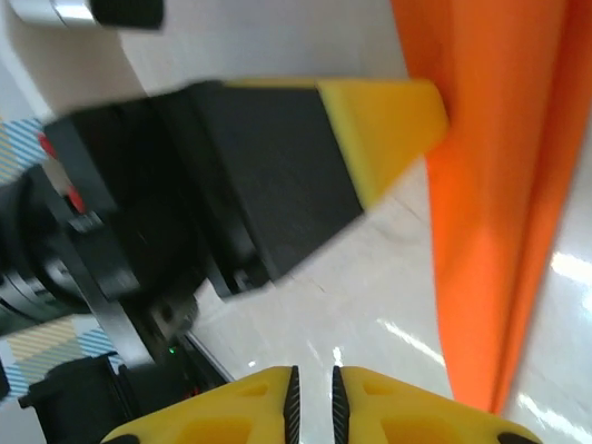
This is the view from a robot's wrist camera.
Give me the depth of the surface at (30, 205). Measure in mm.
About 141mm from the camera.
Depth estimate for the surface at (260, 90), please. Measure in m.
Its depth is about 0.108m.
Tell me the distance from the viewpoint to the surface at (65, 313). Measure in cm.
Roughly 15.2cm from the viewpoint.
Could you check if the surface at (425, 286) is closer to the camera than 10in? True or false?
true
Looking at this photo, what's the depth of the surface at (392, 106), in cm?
Somewhere near 11.5cm.
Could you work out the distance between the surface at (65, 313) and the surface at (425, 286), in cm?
Approximately 12.8cm.
